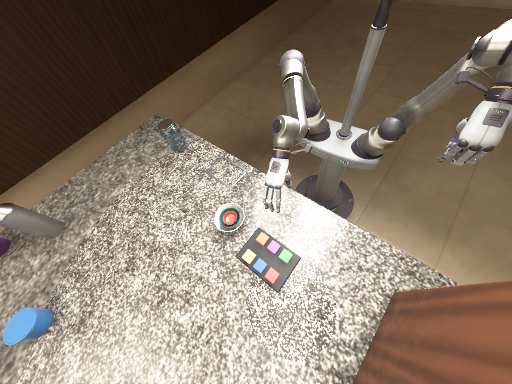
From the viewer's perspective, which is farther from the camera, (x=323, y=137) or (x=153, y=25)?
(x=153, y=25)

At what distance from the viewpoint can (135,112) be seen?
87.72 inches

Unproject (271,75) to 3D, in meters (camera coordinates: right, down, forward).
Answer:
(0.244, -1.835, 3.022)

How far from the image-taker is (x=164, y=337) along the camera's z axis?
70.1cm

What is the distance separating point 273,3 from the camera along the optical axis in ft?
9.77

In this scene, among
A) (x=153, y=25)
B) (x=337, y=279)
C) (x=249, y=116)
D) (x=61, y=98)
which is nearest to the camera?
(x=337, y=279)

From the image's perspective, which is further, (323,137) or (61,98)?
(61,98)

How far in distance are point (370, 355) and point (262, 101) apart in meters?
2.81

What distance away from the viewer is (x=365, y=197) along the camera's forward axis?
5.887 ft

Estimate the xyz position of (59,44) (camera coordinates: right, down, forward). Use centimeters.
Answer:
(-155.2, -116.5, 151.6)

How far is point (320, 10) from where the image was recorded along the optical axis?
391.8cm

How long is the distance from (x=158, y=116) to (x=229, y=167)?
2.538 ft

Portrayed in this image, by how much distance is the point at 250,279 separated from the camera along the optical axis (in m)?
0.76

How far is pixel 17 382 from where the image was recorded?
700mm

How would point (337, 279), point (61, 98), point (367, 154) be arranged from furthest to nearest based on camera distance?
1. point (61, 98)
2. point (367, 154)
3. point (337, 279)

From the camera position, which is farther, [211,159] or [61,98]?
[61,98]

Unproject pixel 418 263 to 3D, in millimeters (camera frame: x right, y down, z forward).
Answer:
(591, 260, 698)

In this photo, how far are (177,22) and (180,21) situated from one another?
40mm

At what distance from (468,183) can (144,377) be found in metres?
2.61

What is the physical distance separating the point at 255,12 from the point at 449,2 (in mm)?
3392

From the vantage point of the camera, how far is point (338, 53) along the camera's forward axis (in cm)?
304.8

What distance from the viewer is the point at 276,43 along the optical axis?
11.334ft

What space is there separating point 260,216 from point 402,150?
76.27 inches
